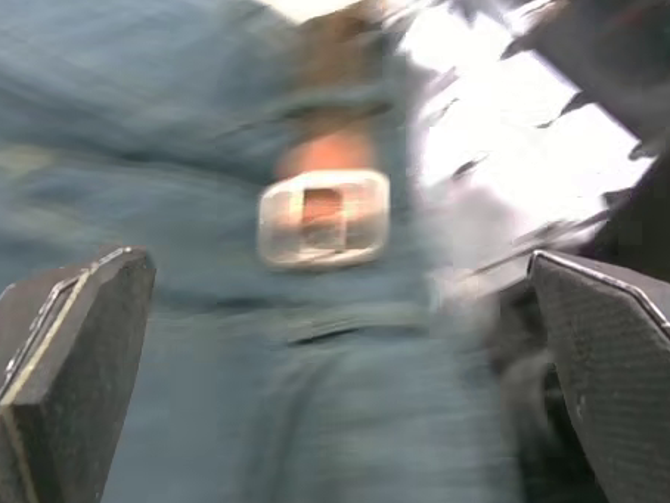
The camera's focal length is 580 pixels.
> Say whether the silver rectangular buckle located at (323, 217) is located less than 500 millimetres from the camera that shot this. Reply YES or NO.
YES.
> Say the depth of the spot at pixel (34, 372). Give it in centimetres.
That's 6.1 centimetres.
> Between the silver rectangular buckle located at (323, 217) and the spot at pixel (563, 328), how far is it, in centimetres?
Straight line: 21.2 centimetres.
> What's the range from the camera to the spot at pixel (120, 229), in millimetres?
244 millimetres, roughly.
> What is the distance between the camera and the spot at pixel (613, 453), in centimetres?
Roughly 8.1 centimetres from the viewpoint.
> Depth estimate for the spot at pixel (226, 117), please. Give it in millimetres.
Its depth is about 311 millimetres.
